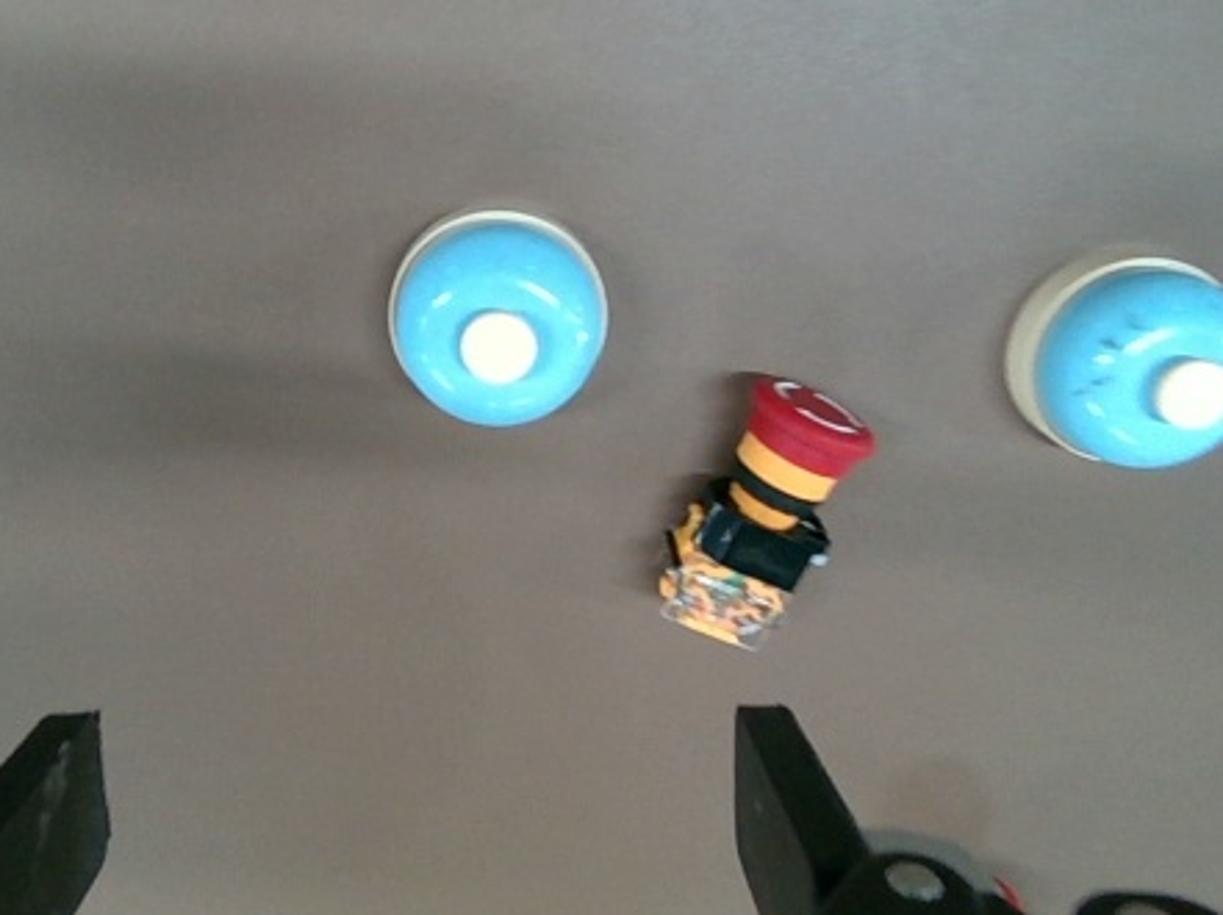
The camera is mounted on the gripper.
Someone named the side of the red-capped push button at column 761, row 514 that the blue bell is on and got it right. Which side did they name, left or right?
left
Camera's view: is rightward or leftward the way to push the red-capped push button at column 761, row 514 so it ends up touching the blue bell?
leftward
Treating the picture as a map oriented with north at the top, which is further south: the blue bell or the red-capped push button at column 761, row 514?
the red-capped push button
